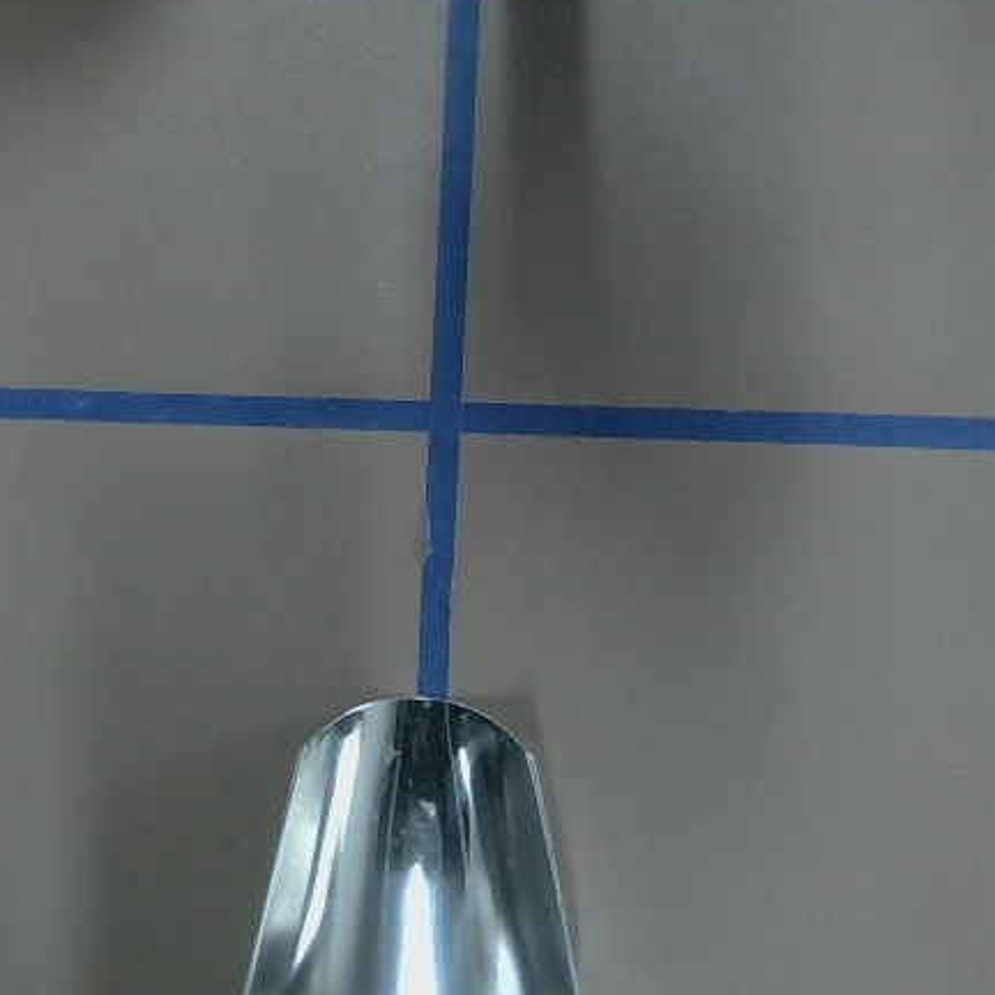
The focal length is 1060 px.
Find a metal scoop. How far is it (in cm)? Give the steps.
Position in the image: (411, 963)
Endpoints: (268, 895), (558, 895)
Span in pixels = 558 − 268 = 290 px
Actual span ≈ 8.7 cm
Distance = focal length × actual span / span in pixels = 1060 × 8.7 / 290 = 31.8 cm
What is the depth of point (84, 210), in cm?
35.1
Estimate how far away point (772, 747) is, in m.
0.333
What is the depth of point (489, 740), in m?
0.328
